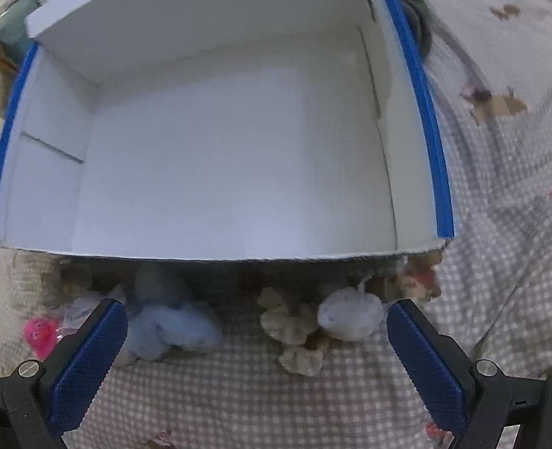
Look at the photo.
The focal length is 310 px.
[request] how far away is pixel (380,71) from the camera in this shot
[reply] 21.7 cm
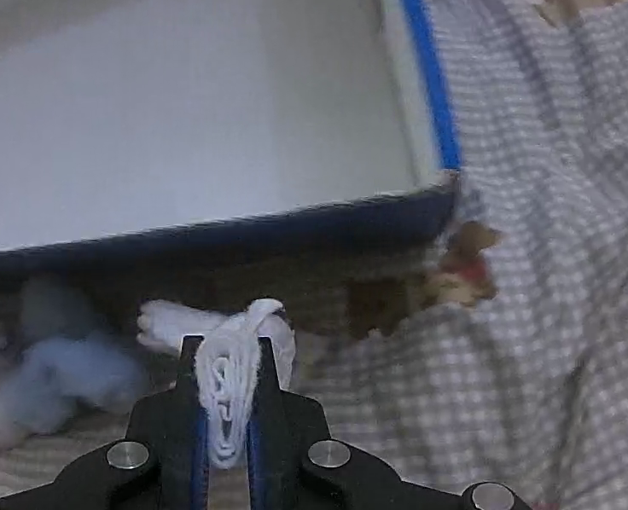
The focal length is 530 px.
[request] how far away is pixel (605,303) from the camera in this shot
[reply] 18.7 cm
